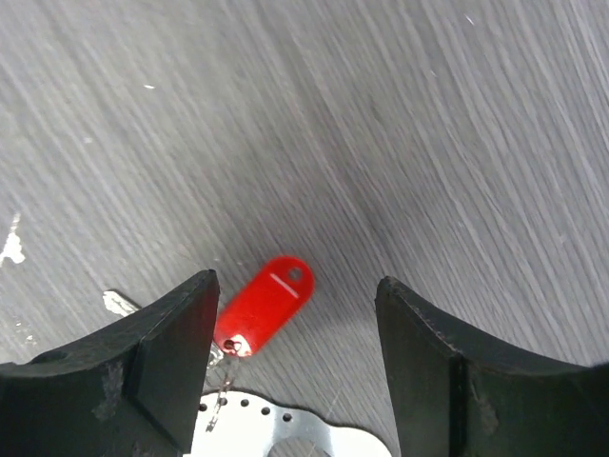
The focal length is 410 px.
How wide do my fingers need to spread to hold the small red plastic-headed key? Reply in plain English.
My estimate is 2 cm.
The small red plastic-headed key at [266, 305] from the grey wood-grain desk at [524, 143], distance? Reply in plain English.
Looks like 12 cm.
What depth does the camera see the grey wood-grain desk at? Reply in plain English.
Its depth is about 16 cm.
What distance is the small red plastic-headed key from the camera at? Reply in plain English.
Maybe 16 cm.
Measure the small red plastic-headed key for me, longest side. Reply in plain English.
5 cm, roughly.
